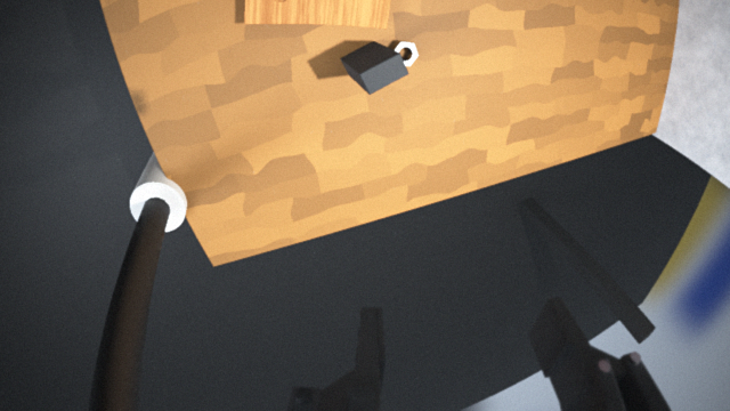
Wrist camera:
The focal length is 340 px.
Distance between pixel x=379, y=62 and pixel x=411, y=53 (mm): 109
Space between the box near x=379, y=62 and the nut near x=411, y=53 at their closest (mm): 13
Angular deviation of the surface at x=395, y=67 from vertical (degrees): 90
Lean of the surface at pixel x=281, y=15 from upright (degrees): 90
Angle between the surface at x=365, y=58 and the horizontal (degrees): 90
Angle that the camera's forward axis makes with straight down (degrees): 39
